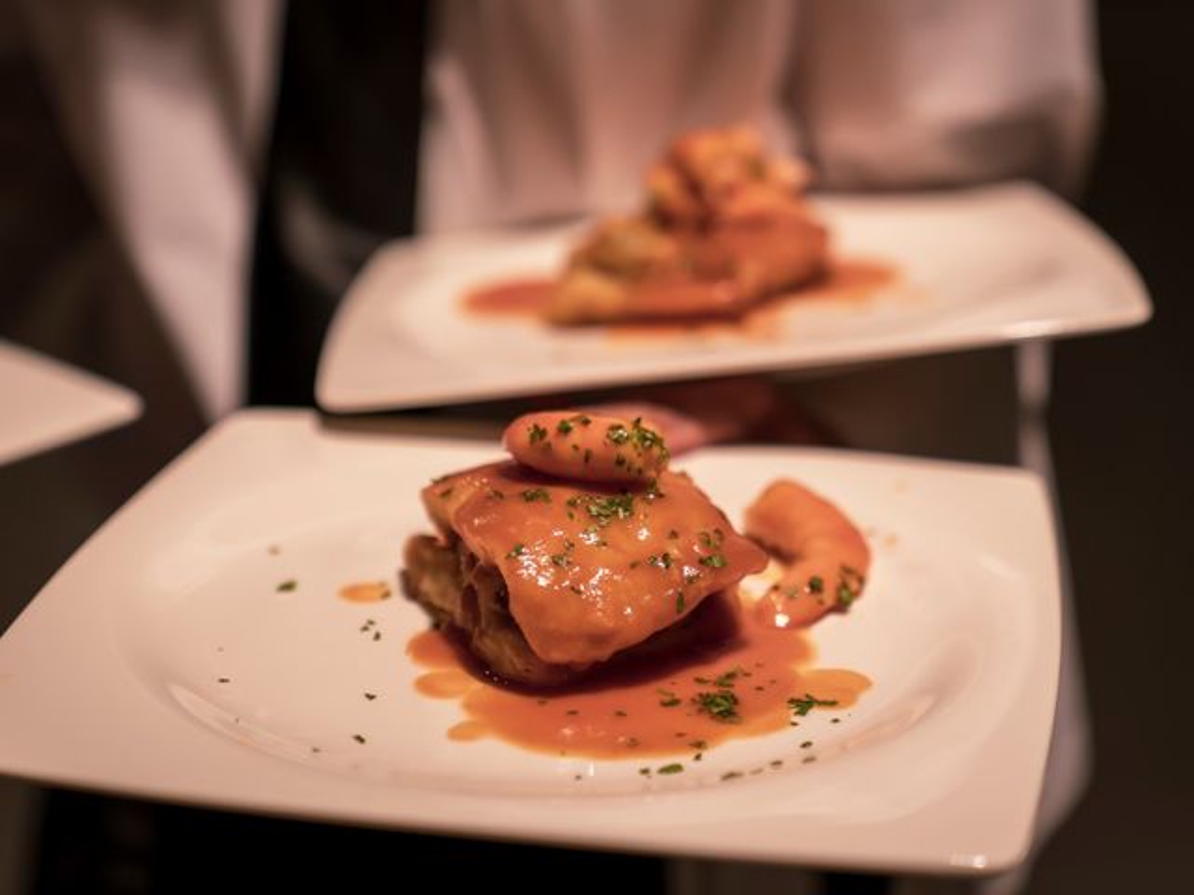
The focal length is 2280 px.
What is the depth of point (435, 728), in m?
0.514
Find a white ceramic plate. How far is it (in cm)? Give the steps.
Position in the image: (920, 314)
Edges: (327, 347), (1127, 263)
Size in the image = √((1127 - 327)² + (347 - 263)²) = 804 px
Actual size ≈ 27.0 cm
Distance = focal length · actual size / size in the image = 2280 · 27.0 / 804 = 76.6 cm
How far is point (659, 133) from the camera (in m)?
0.959
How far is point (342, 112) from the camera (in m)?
0.893
